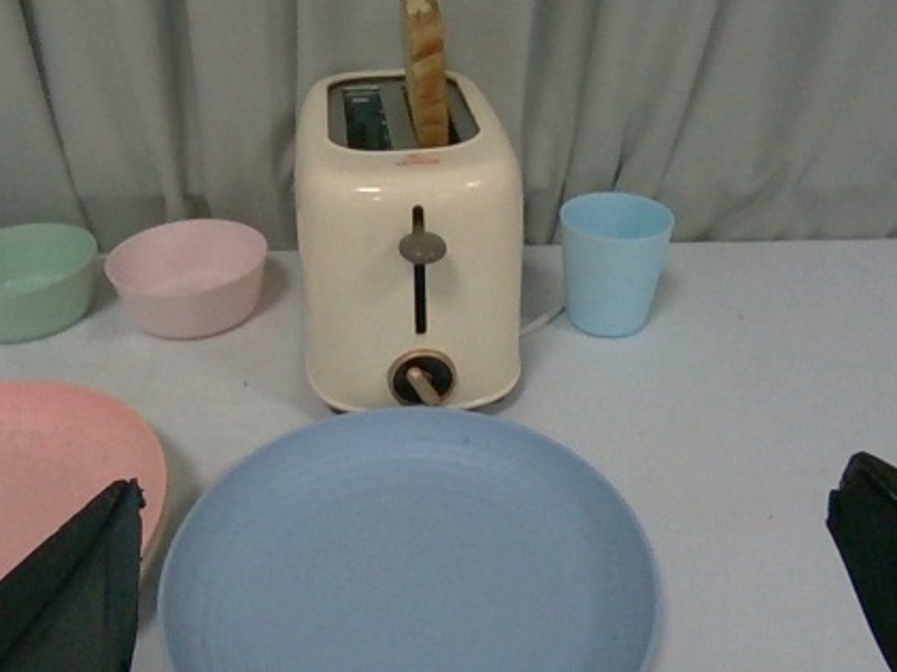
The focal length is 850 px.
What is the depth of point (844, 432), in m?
0.505
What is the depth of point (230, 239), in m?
0.677
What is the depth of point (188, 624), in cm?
38.1
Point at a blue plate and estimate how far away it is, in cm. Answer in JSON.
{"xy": [409, 602], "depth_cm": 40.0}
